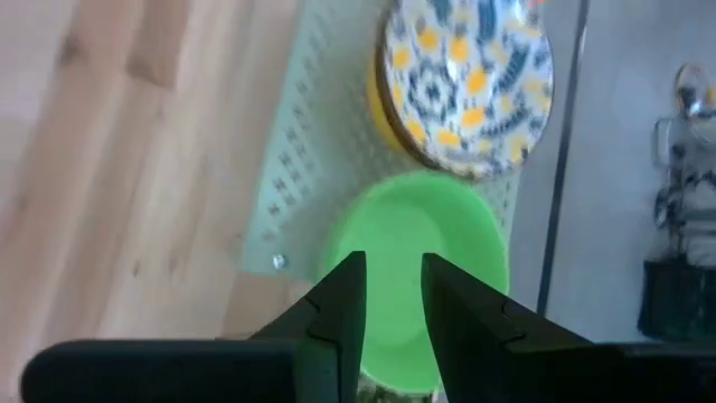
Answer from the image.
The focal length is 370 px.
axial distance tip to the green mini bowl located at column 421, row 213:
5 inches
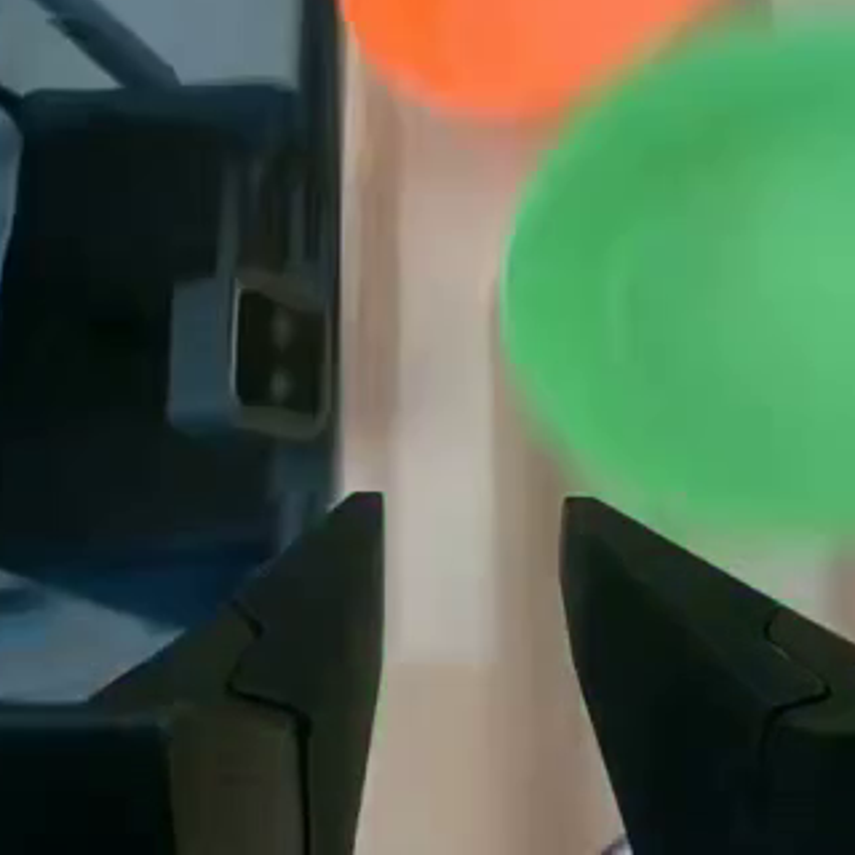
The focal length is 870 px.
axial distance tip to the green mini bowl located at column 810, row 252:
5 inches
